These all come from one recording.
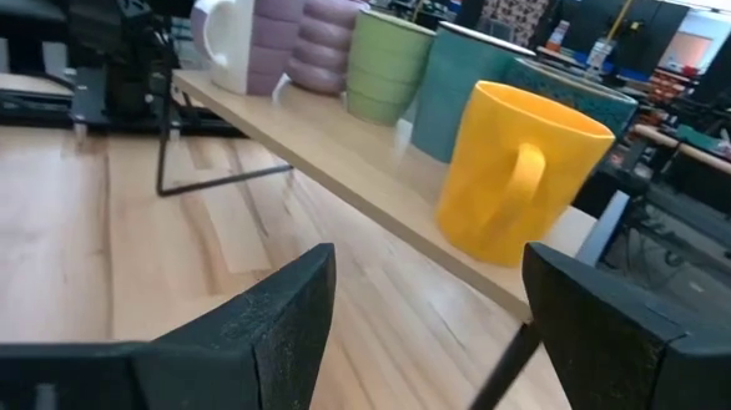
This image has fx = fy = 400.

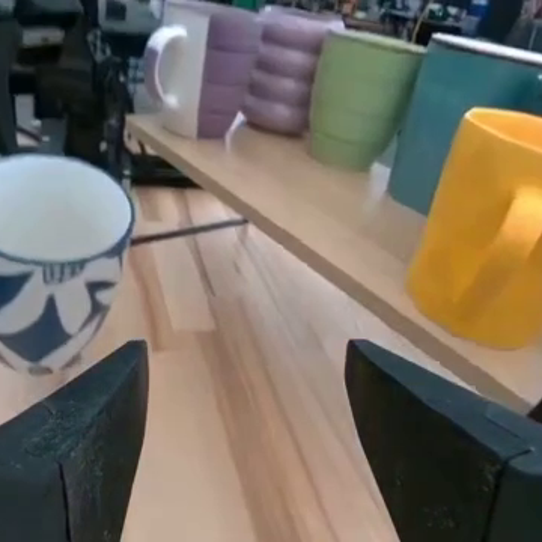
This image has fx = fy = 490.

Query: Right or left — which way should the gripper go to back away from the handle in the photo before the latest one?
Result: Left
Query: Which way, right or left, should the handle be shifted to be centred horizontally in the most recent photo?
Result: Left
